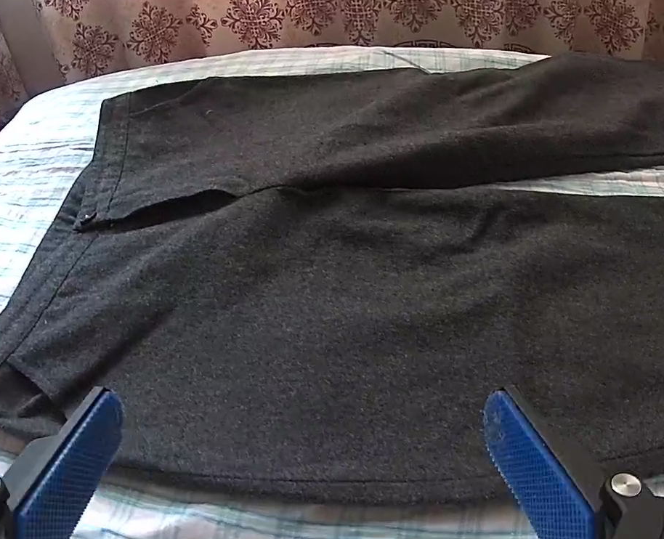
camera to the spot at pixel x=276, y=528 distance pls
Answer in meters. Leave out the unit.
0.202
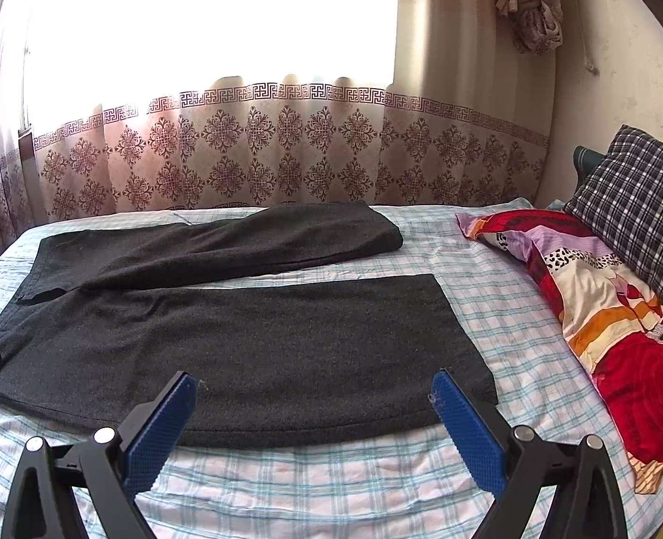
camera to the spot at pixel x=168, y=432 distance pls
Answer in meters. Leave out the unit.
0.072
